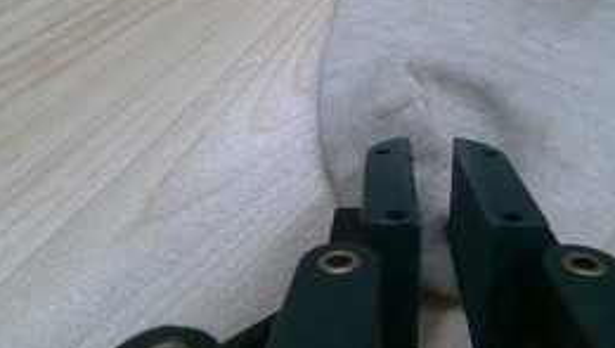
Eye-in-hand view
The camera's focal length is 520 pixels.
As for the spot at pixel (405, 311) and the beige sock at (488, 36), the farther away is the beige sock at (488, 36).
Straight-line distance, the spot at pixel (578, 235) to the beige sock at (488, 36): 0.05 metres.
The range from the camera to the spot at pixel (469, 346) is 0.10 metres.
